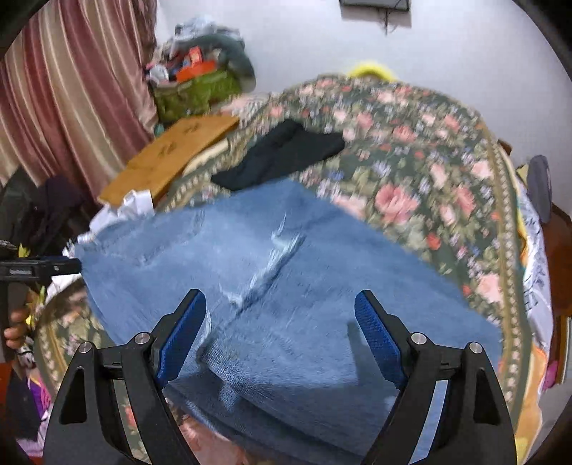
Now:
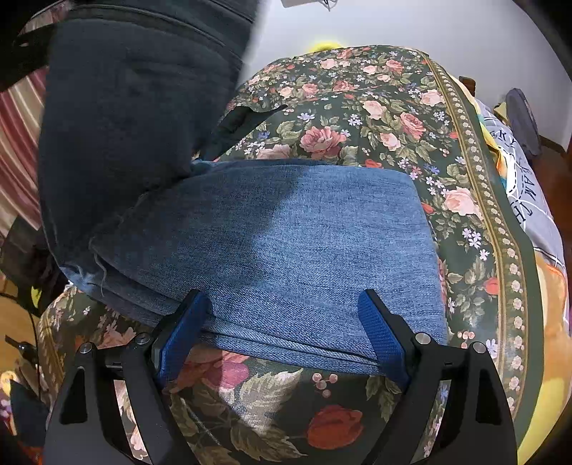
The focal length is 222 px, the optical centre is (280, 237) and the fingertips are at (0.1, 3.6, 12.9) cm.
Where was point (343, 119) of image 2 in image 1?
[415, 183]
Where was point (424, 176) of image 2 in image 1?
[467, 256]
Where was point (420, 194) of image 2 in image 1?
[462, 277]
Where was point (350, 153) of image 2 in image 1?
[418, 225]
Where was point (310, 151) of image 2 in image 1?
[383, 212]
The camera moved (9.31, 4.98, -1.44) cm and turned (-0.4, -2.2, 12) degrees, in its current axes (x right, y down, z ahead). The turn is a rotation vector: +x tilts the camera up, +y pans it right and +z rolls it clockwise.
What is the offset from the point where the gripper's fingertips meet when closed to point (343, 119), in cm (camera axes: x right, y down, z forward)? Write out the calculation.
Same point in image 1: (415, 183)
Lens distortion: too large to triangulate
Estimated depth ≈ 27.7 cm
Right of the camera ≈ 9.1 cm
Down from the camera ≈ -16.9 cm
From the fingertips = (right, down, depth) - fingertips = (9.1, -16.9, 27.7) - (0.1, 3.6, 12.9) = (9.0, -20.5, 14.8) cm
Is that point where the fingertips would close? no
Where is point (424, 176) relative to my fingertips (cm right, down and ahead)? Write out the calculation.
Same point in image 1: (467, 256)
Lens distortion: too large to triangulate
Estimated depth ≈ 24.2 cm
Right of the camera ≈ 19.3 cm
Down from the camera ≈ -8.2 cm
From the fingertips = (right, down, depth) - fingertips = (19.3, -8.2, 24.2) - (0.1, 3.6, 12.9) = (19.2, -11.8, 11.3) cm
Is that point where the fingertips would close? no
